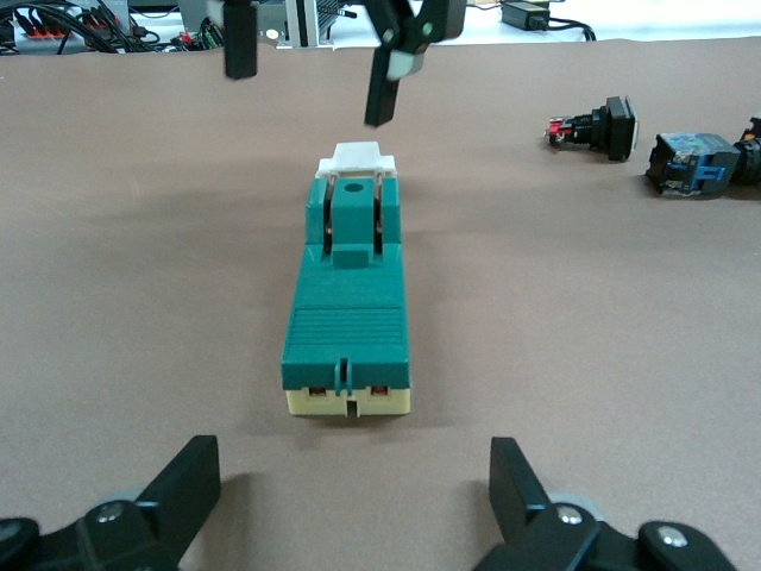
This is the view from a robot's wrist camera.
How wide does the hand have to open to take the load switch at (347, 317)? (in centimeters) Roughly is fine. Say it as you would aloud.
four centimetres
Need depth of the brown table at (570, 309) from the camera. (in centimeters) Roughly is fine. Say it as you would aloud.
twenty-one centimetres
Can you measure the brown table at (570, 309) to the load switch at (347, 317)? (in centimeters) Roughly is fine. Say it as you would aloud.
eleven centimetres
